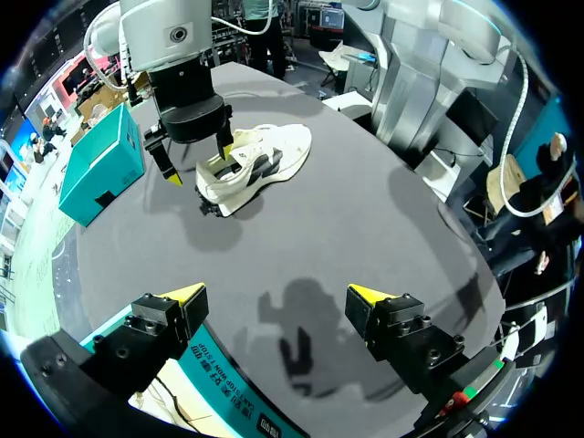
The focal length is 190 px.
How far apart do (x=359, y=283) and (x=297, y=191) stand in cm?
22.5

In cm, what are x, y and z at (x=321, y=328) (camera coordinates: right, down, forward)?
(6.2, 18.8, 29.0)

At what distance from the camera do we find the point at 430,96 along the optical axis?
463 millimetres

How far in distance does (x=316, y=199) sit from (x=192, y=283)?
30.0 cm

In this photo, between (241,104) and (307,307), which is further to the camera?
(241,104)

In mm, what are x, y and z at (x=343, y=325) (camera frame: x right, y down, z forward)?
(101, 187, 291)

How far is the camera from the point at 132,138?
1.450ft

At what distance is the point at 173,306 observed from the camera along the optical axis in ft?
0.214

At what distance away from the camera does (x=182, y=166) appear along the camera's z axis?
44.9cm

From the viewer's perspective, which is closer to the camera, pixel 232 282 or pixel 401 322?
pixel 401 322

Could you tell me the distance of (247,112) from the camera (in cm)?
54.4

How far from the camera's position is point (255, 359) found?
0.265 meters

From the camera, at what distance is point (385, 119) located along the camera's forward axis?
0.677 m

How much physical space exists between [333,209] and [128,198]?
1.792 ft

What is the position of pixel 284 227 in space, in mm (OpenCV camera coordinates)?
(-3, 17, 373)

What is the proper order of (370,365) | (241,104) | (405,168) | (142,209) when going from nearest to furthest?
(370,365)
(142,209)
(405,168)
(241,104)

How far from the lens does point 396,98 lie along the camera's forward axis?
1.832 feet

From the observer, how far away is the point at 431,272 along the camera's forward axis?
321 mm

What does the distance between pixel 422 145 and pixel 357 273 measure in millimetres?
762

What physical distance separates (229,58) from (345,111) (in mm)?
2617

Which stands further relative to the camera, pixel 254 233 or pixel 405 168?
pixel 405 168

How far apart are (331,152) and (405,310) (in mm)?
449

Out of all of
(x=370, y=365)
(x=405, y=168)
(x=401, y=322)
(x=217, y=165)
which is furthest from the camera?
(x=405, y=168)
